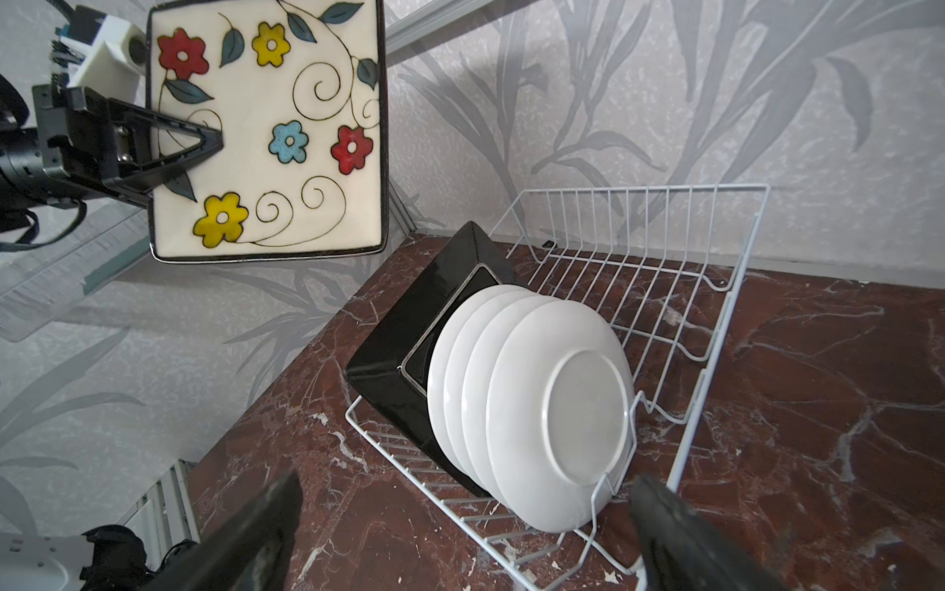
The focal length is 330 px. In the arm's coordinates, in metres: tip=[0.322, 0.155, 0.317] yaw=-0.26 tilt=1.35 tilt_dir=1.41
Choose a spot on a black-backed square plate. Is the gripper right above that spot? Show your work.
Black-backed square plate: pixel (404, 338)
Going straight down, the gripper lands: below the image
Offset right in the image ≈ -0.101 m
Offset up in the image ≈ 0.182 m
Image right, in the arm's axes = (cos(yaw), sin(yaw)) = (cos(-0.26), sin(-0.26)) = (0.966, -0.257)
Image up, in the arm's axes = (-sin(yaw), cos(yaw)) = (0.257, 0.966)
Move = offset right · image right + offset up · image up = -0.101 · (0.966, -0.257) + 0.182 · (0.257, 0.966) = (-0.051, 0.202) m
Goal = tip + move = (0.322, 0.155) + (-0.051, 0.202) = (0.271, 0.357) m
Length of the move = √((-0.051)² + 0.202²) = 0.208 m
Lined up (within 0.02 m)? 0.208 ≥ 0.02, so no
